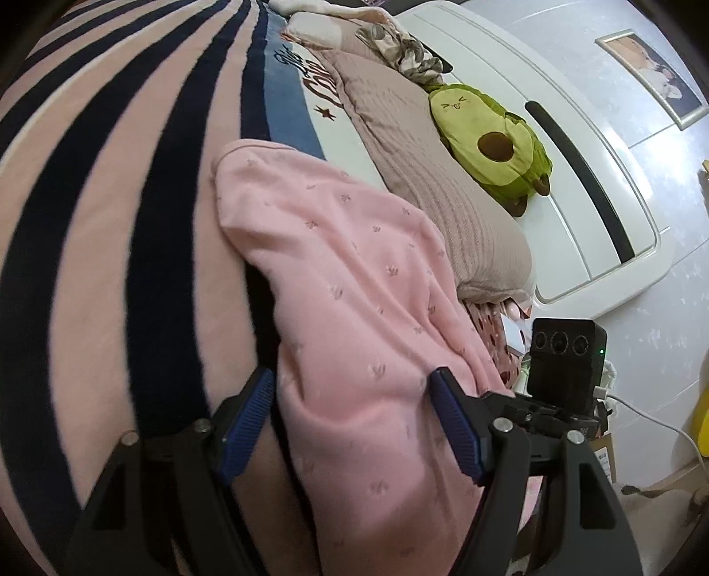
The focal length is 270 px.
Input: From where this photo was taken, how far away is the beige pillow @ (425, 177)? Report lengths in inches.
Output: 11.7
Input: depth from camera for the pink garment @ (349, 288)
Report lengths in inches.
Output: 4.8
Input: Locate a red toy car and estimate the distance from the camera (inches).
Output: can't see any red toy car
